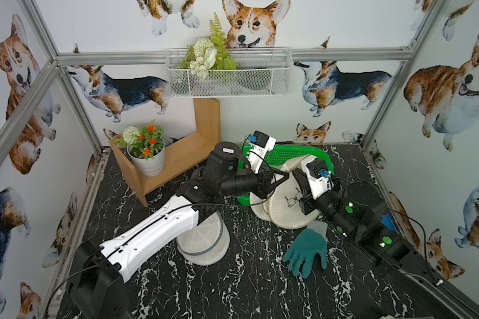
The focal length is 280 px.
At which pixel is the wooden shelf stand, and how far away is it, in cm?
(208, 122), 106.0 cm
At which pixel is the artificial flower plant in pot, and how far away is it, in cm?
(145, 145), 94.2 cm
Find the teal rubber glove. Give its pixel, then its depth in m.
(311, 241), 0.952 m
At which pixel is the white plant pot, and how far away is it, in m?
(153, 166), 0.991 m
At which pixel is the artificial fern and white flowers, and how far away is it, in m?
(206, 55), 0.804 m
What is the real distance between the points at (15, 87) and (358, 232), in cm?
91.8
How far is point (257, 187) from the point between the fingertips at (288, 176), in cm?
10.4
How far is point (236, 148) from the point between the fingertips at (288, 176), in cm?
18.6
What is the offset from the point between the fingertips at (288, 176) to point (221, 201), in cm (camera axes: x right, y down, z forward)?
-16.7, 5.1, -11.0
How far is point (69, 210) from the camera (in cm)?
104.5
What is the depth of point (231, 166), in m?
0.576
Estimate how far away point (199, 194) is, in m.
0.569
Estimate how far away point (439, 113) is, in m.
0.873
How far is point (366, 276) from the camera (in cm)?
88.1
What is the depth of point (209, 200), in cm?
56.3
